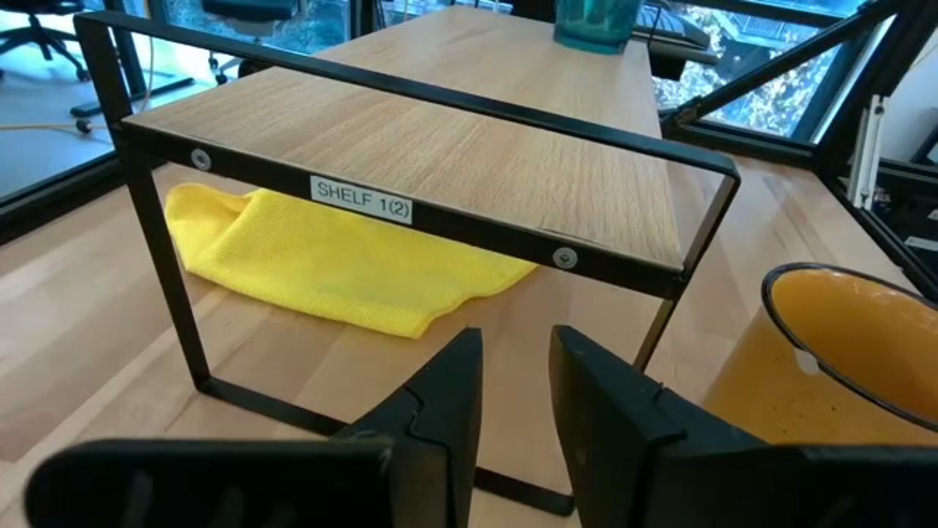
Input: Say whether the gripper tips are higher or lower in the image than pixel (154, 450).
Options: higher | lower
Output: higher
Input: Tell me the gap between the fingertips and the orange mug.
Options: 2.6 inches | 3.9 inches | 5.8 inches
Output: 5.8 inches
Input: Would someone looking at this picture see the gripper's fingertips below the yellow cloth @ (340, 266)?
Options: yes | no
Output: yes
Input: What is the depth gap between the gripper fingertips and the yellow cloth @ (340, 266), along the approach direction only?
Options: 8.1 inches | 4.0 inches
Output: 8.1 inches
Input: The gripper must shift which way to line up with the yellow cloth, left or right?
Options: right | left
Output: left
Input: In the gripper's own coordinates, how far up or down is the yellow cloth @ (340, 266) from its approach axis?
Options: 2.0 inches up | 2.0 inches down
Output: 2.0 inches down
